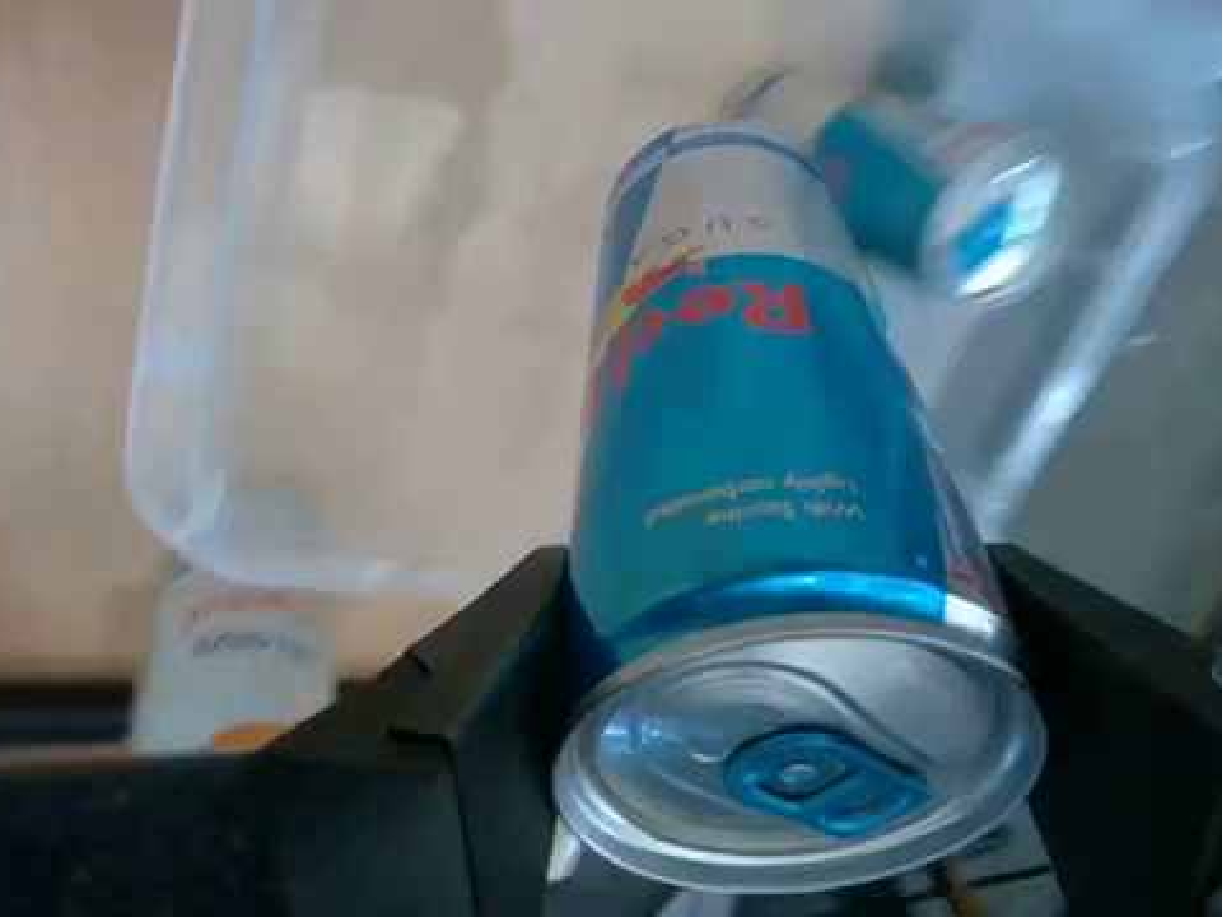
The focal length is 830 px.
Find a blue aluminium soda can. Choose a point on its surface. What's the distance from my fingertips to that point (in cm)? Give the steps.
Where the fingertips would meet: pixel (770, 603), depth ≈ 10.9 cm
Blue aluminium soda can: pixel (767, 546), depth ≈ 8.5 cm
Ahead = object depth − fingertip depth = 8.5 − 10.9 = -2.4 cm
Right of the fingertips ≈ -0.3 cm
Down from the fingertips ≈ -1.0 cm
Distance = √(ahead² + right² + down²) = √((-2.4)² + (-0.3)² + (-1.0)²) = 2.6 cm
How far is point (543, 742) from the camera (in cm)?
8.9
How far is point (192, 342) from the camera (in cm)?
30.6
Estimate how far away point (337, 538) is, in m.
0.365
